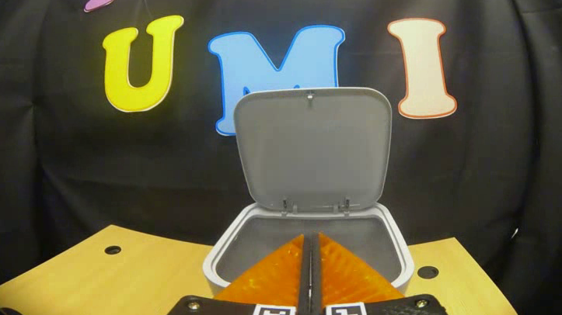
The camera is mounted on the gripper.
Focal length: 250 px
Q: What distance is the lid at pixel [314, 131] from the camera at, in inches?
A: It's 12.8 in away.
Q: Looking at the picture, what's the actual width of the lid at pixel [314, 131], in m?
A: About 0.206 m, judging by the image.
